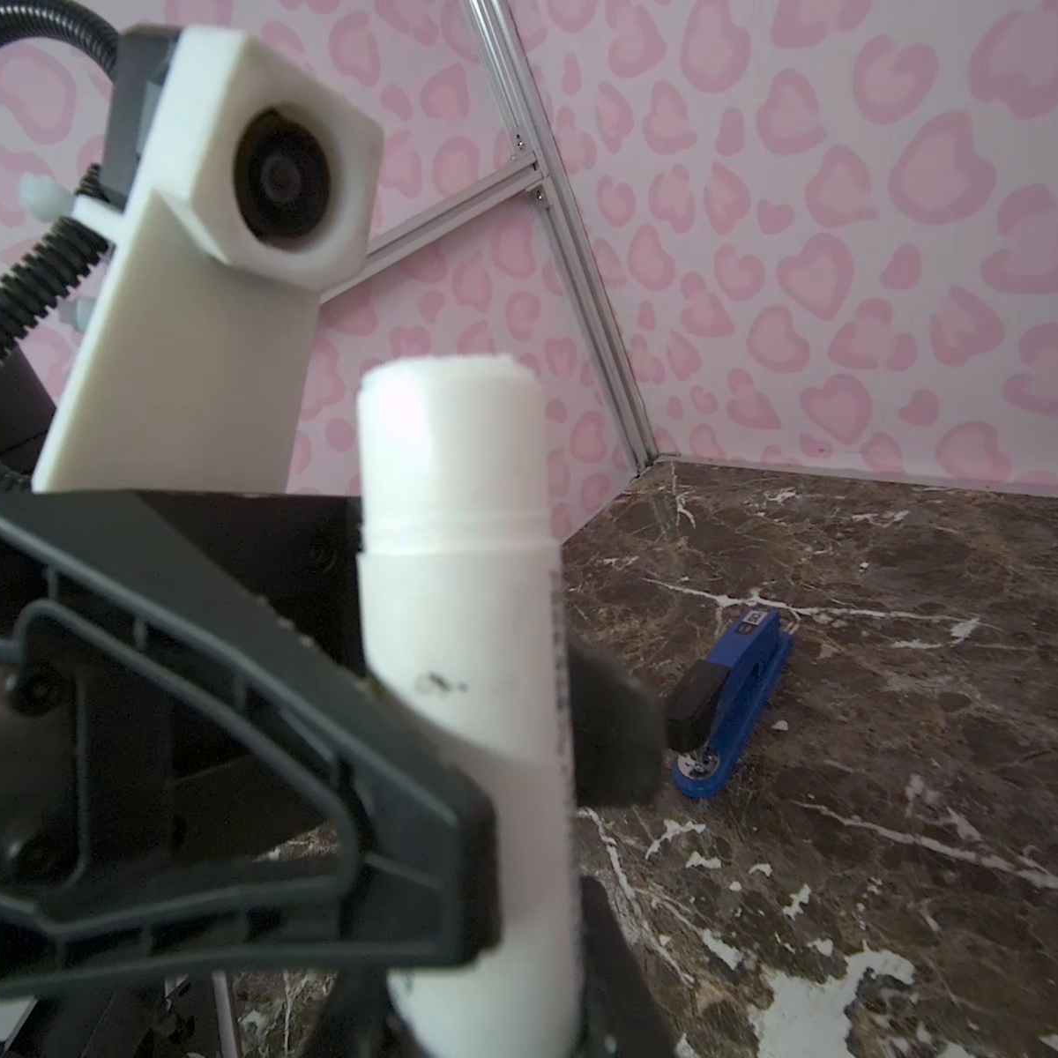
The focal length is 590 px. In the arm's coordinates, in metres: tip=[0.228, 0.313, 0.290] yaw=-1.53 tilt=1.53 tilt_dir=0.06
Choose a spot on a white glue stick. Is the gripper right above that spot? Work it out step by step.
White glue stick: at (464, 644)
Going straight down, the gripper lands at: (473, 869)
Error right in the image ≈ 0.021 m
Error up in the image ≈ -0.008 m (measured in the arm's xy plane; from this camera angle, the point appears above the landing spot)
Image right, in the arm's axes = (cos(yaw), sin(yaw)) = (cos(-1.53), sin(-1.53)) = (0.041, -0.999)
Image up, in the arm's axes = (-sin(yaw), cos(yaw)) = (0.999, 0.041)
Move = error right * image right + error up * image up = 0.021 * (0.041, -0.999) + (-0.008) * (0.999, 0.041) = (-0.007, -0.021) m
Target = tip + move = (0.228, 0.313) + (-0.007, -0.021) = (0.221, 0.292) m
Length of the move = sqrt((-0.007)^2 + (-0.021)^2) = 0.022 m
Lined up (within 0.02 m)? 0.022 >= 0.02, so no
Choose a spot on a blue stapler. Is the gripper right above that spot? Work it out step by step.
Blue stapler: at (723, 692)
Going straight down, the gripper lands at: (473, 869)
Error right in the image ≈ 0.063 m
Error up in the image ≈ 0.249 m
Image right, in the arm's axes = (cos(yaw), sin(yaw)) = (cos(-1.53), sin(-1.53)) = (0.041, -0.999)
Image up, in the arm's axes = (-sin(yaw), cos(yaw)) = (0.999, 0.041)
Move = error right * image right + error up * image up = 0.063 * (0.041, -0.999) + 0.249 * (0.999, 0.041) = (0.251, -0.053) m
Target = tip + move = (0.228, 0.313) + (0.251, -0.053) = (0.479, 0.260) m
Length of the move = sqrt(0.251^2 + (-0.053)^2) = 0.257 m
Lined up (within 0.02 m)? 0.257 >= 0.02, so no
